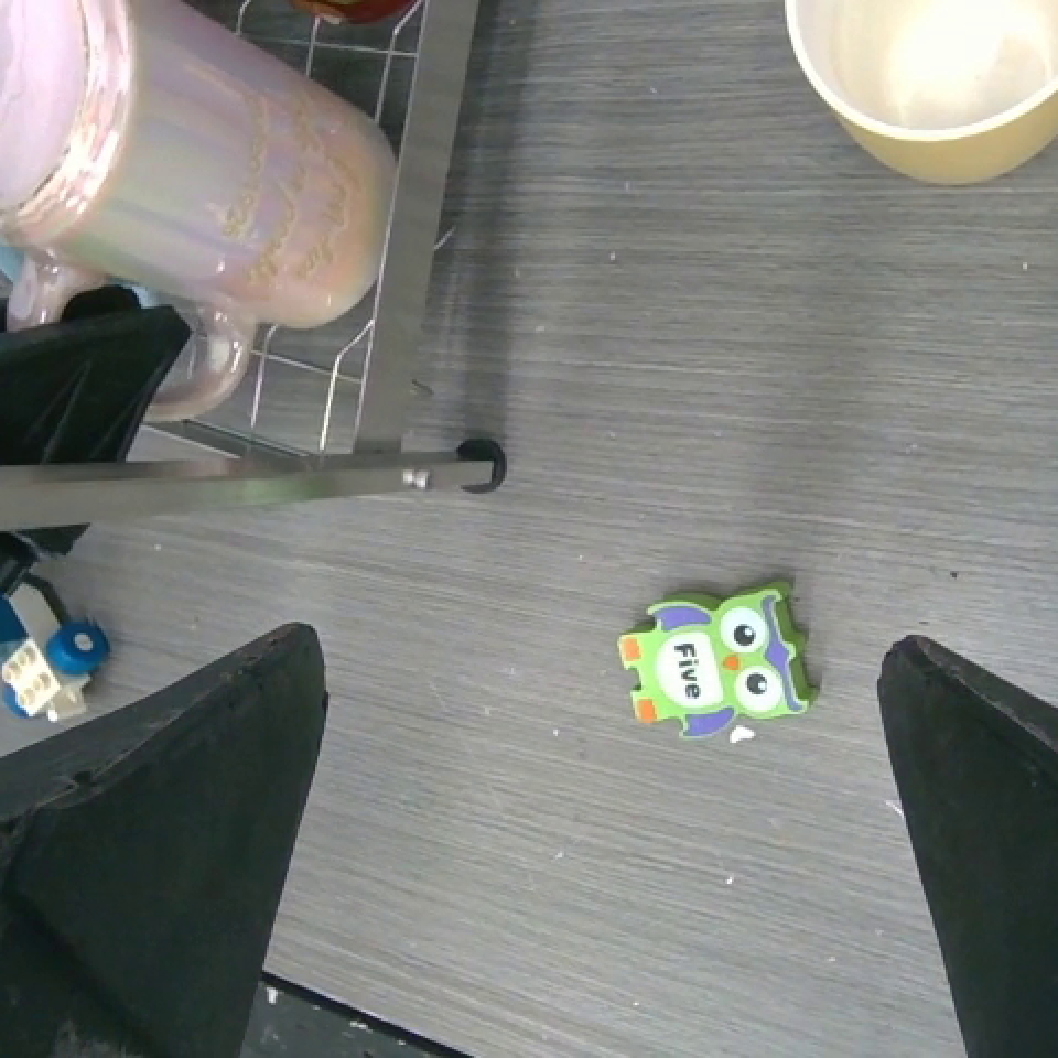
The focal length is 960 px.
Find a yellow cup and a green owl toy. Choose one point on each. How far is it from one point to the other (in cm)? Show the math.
Yellow cup: at (951, 78), depth ≈ 32.1 cm
Green owl toy: at (717, 666), depth ≈ 36.6 cm
Gap in the image plane ≈ 21.8 cm
Depth gap = 36.6 - 32.1 = 4.5 cm
Distance = √(gap in the image plane² + depth gap²) = √(21.8² + 4.5²) = 22.3 cm
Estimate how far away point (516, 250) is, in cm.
39.6
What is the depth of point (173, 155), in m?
0.265
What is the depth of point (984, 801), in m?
0.110
